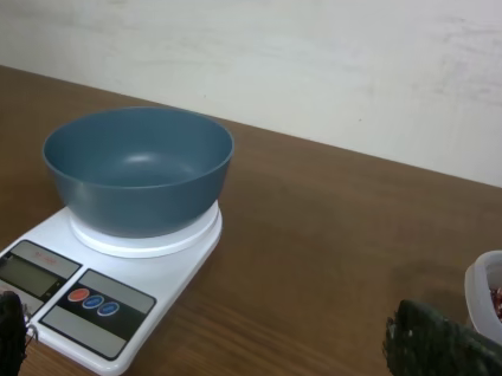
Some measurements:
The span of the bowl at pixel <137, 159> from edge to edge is 5.2 inches.
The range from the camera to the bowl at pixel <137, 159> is 16.7 inches.
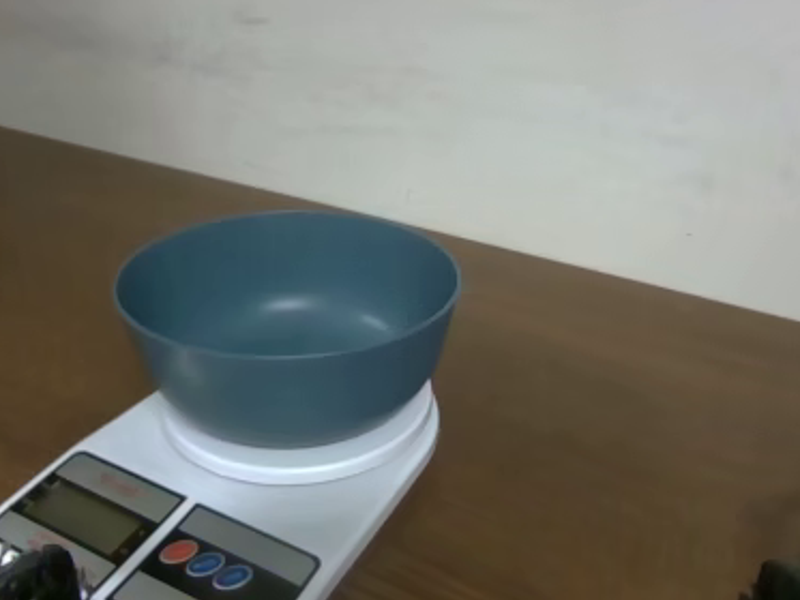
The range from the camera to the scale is 12.0 inches.
